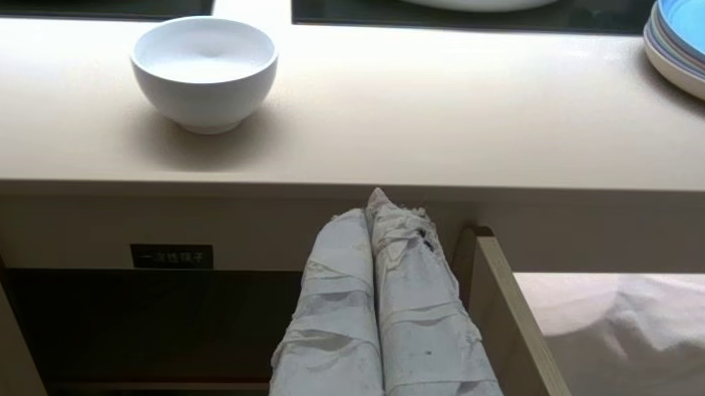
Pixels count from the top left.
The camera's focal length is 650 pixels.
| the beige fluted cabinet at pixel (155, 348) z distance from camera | 88.2 centimeters |
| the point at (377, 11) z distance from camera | 75.8 centimeters |
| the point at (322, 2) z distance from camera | 76.4 centimeters |
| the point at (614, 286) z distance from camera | 84.5 centimeters |
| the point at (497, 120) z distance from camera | 59.4 centimeters |
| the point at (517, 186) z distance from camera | 51.6 centimeters |
